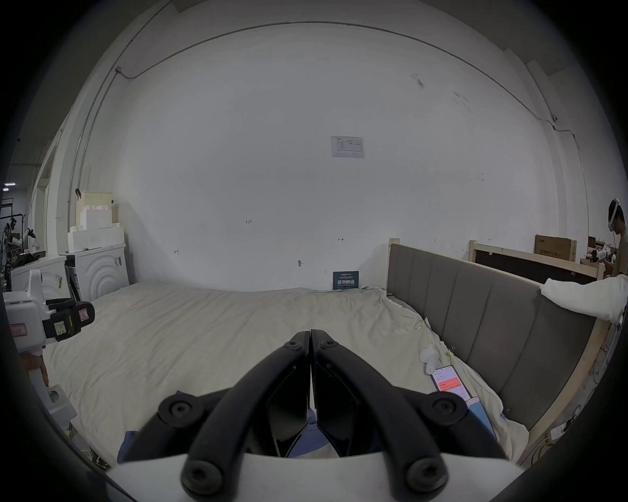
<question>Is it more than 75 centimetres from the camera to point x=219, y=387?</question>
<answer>no</answer>
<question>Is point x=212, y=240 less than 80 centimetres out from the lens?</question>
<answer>no</answer>
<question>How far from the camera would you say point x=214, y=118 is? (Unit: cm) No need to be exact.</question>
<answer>105</answer>
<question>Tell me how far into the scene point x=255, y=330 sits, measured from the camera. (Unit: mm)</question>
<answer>677</answer>
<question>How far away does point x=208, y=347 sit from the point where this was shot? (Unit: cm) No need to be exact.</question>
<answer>54</answer>
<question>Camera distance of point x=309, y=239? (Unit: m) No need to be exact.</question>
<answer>1.19</answer>
